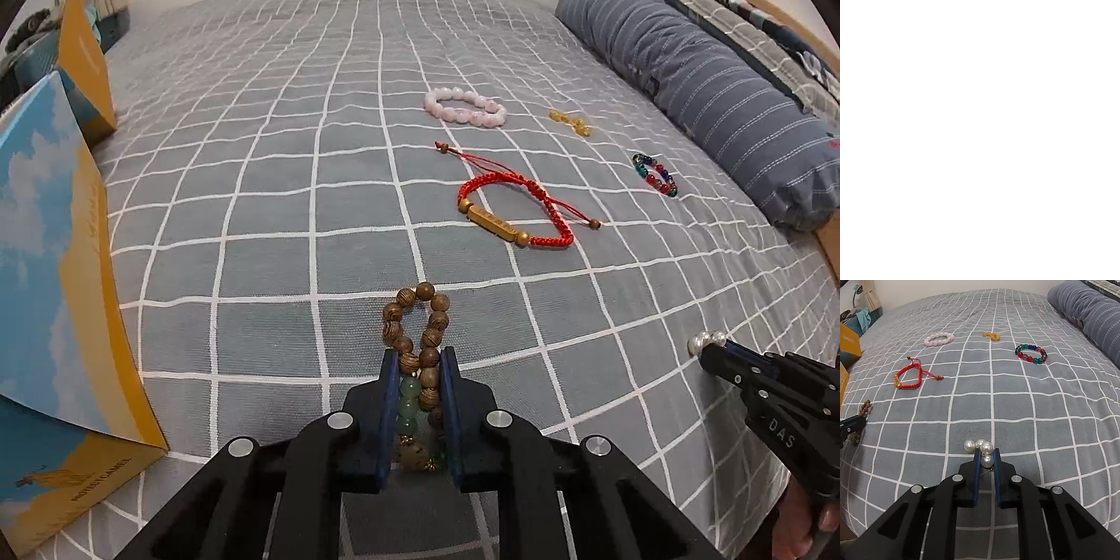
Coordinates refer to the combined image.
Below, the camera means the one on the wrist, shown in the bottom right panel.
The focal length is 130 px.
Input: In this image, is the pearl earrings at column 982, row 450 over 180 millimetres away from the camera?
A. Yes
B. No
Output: B. No
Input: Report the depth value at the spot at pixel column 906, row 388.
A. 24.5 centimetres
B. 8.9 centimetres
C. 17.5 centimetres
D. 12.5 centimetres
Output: C. 17.5 centimetres
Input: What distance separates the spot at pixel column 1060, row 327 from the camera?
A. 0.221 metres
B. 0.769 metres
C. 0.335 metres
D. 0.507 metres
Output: C. 0.335 metres
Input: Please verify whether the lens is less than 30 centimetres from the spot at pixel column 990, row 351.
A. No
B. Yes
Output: B. Yes
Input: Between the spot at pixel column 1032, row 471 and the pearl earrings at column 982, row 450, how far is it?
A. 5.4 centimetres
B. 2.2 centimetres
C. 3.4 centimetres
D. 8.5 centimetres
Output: A. 5.4 centimetres
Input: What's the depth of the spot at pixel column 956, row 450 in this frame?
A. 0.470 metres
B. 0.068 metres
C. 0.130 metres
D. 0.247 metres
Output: C. 0.130 metres
